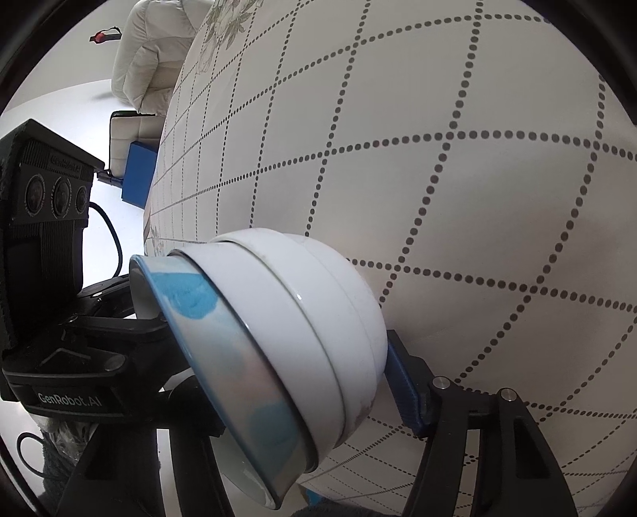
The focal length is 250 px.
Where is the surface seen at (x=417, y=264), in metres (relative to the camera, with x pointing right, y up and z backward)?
(0.044, 0.003, -0.102)

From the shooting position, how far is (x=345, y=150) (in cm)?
10.9

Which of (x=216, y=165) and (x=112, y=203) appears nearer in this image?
(x=216, y=165)

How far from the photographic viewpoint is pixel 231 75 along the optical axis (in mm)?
151

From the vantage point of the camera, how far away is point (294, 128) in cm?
12.6

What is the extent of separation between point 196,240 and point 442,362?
290 millimetres

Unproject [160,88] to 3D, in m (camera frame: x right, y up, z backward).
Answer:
(-0.557, 0.651, -0.560)

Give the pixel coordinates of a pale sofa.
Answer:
(147, 51)

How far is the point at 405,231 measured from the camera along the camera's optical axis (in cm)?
10.2

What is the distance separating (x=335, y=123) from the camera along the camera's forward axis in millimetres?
108

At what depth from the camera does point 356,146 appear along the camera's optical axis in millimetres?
105

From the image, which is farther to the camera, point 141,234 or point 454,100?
point 141,234

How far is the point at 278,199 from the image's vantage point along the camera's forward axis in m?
0.15

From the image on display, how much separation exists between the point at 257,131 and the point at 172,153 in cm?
23.3

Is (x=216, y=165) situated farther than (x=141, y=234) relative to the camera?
No

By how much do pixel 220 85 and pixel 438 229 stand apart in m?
0.22

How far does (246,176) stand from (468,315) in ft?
0.56

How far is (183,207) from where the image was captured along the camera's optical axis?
0.29 metres
